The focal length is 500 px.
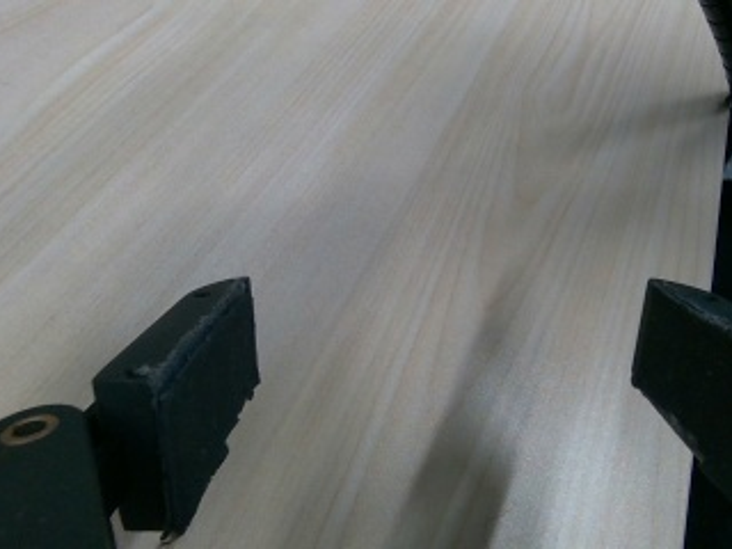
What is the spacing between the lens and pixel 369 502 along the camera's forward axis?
0.120m

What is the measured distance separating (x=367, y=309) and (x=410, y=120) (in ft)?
0.258

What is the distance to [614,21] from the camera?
22.7 cm

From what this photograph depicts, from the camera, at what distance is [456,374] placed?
0.450 ft

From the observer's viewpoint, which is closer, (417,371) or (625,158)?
(417,371)

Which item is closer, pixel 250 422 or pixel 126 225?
pixel 250 422

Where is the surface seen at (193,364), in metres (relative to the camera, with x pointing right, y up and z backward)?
(-0.025, -0.013, -0.075)

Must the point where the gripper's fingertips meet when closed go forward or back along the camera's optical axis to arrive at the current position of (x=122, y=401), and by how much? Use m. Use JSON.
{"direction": "back", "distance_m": 0.046}

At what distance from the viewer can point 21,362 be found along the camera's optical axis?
0.129 m

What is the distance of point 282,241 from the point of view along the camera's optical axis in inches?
5.99

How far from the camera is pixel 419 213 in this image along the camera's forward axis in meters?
0.162

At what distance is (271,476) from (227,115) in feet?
0.389

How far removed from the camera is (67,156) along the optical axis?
15.9cm

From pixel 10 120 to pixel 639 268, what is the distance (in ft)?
0.685

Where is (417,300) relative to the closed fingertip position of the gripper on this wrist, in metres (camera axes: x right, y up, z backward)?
(-0.003, 0.000, -0.034)

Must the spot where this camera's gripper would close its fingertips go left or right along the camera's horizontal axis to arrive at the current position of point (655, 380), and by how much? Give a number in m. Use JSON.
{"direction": "right", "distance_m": 0.035}

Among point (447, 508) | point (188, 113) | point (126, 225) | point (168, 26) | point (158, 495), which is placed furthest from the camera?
point (168, 26)

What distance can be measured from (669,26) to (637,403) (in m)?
0.197

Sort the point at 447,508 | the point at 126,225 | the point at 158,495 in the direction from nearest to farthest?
the point at 158,495 < the point at 447,508 < the point at 126,225

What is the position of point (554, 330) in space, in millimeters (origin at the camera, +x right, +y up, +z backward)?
(57, -17, -146)

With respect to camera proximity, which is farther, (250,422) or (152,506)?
(250,422)

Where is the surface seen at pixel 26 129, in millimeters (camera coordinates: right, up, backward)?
(-106, 46, -163)

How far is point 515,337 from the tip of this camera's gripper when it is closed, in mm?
42

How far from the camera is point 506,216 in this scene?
16.5 centimetres

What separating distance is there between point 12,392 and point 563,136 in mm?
190

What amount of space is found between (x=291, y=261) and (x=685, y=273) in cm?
13.1

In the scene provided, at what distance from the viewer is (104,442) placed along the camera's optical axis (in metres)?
0.068
